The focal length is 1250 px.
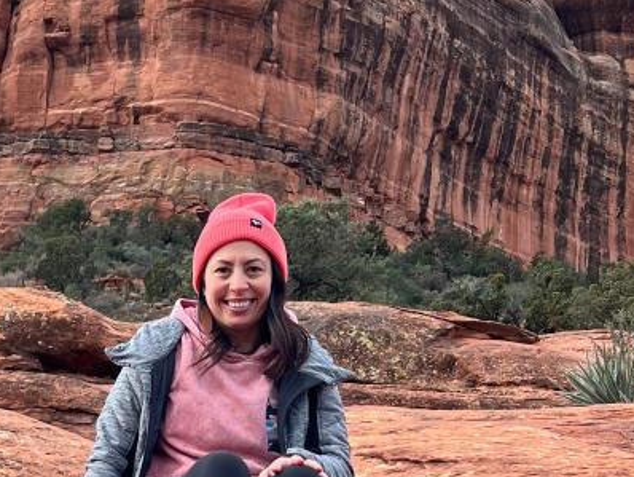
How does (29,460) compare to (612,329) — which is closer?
(29,460)

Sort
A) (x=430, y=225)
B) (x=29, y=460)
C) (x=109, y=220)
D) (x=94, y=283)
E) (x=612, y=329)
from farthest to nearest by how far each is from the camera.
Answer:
1. (x=430, y=225)
2. (x=109, y=220)
3. (x=94, y=283)
4. (x=612, y=329)
5. (x=29, y=460)

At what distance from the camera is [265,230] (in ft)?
12.2

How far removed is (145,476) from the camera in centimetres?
354

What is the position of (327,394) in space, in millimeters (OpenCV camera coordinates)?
(29, 458, 3718)

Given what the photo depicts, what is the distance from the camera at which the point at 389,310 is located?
10.7 metres

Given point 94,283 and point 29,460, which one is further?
point 94,283

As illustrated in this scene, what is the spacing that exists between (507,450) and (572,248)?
119 feet

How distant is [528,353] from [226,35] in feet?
68.4

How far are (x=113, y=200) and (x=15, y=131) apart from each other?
4231 mm

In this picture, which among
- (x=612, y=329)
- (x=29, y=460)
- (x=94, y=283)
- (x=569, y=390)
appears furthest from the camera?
(x=94, y=283)

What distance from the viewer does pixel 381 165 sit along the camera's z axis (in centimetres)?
3319

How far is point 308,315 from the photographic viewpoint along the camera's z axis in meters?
10.2

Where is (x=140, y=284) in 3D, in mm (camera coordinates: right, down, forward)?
(-3336, 872, 23636)

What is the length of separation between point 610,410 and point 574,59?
37173 millimetres

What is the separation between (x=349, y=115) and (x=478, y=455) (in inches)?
1101

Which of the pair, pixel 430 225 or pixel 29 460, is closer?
pixel 29 460

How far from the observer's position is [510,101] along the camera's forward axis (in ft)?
123

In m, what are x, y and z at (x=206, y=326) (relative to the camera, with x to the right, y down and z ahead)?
(-0.33, 0.26, 3.67)

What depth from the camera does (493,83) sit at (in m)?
37.0

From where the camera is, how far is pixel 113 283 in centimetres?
2372

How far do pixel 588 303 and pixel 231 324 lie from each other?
16997 millimetres

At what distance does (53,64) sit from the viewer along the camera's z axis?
31.3 m
